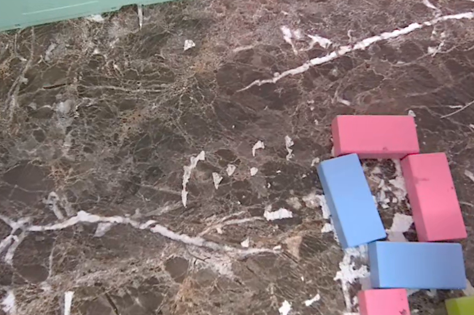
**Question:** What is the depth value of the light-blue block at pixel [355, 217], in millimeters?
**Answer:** 289 millimeters or so.

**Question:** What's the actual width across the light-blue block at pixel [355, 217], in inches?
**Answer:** 1.3 inches, roughly.

